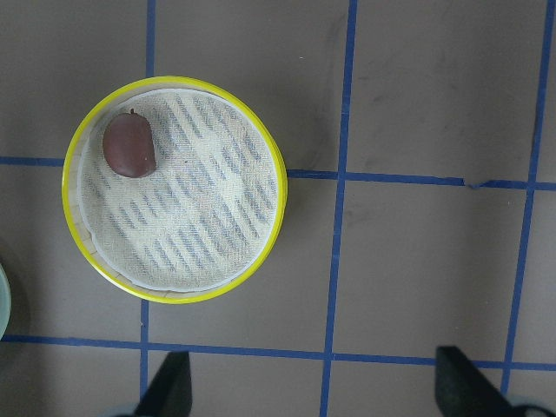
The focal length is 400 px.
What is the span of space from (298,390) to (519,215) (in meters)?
0.364

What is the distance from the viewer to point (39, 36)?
19.20 inches

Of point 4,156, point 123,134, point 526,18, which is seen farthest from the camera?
point 4,156

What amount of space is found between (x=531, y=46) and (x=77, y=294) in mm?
647

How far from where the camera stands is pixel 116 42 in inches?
19.17

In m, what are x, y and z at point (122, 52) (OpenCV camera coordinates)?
(-0.196, -0.187, 0.488)

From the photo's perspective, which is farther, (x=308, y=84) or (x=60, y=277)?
(x=60, y=277)

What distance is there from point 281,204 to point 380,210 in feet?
0.564

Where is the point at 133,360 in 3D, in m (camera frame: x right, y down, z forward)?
(-0.200, 0.206, 0.536)

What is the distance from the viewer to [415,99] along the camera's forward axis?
488mm

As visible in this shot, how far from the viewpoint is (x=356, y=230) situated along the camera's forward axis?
509 mm

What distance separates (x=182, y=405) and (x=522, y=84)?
1.713ft

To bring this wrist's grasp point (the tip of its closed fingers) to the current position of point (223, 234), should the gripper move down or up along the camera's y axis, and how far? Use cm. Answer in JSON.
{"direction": "up", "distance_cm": 3.0}

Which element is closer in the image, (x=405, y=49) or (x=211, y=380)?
(x=405, y=49)

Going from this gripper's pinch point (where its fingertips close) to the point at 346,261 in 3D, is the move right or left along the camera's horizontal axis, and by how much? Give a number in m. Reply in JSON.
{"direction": "right", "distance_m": 0.070}

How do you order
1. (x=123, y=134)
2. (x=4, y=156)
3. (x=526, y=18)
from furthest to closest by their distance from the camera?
(x=4, y=156)
(x=526, y=18)
(x=123, y=134)

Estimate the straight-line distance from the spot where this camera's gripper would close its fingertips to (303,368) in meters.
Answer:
0.405

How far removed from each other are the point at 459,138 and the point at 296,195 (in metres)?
0.212

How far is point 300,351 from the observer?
530 millimetres

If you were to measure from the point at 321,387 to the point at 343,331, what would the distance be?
3.33 inches

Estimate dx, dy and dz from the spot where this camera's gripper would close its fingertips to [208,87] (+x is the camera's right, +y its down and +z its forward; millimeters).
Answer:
(-81, -171, 215)

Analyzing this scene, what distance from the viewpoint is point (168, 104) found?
0.402 metres

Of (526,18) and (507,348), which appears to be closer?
(526,18)

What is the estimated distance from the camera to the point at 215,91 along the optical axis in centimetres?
37.4

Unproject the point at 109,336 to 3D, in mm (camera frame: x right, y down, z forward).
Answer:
(-232, 174, 533)

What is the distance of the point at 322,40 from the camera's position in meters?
0.482

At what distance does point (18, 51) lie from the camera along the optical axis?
490 mm
